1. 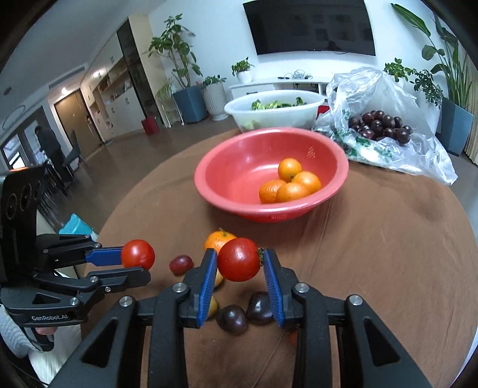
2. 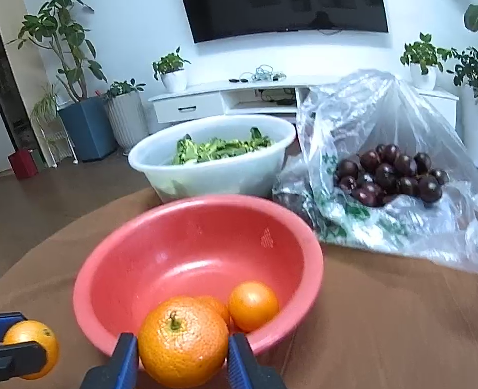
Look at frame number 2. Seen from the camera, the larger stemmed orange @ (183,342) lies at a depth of 9.9 cm.
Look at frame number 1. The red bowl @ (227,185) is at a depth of 27.4 cm.
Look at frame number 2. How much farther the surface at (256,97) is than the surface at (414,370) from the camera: 201.3 cm.
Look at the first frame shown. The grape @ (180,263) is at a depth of 18.8 cm.
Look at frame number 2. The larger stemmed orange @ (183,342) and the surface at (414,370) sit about 18.7 cm from each other.
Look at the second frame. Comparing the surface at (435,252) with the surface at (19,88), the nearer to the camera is the surface at (435,252).
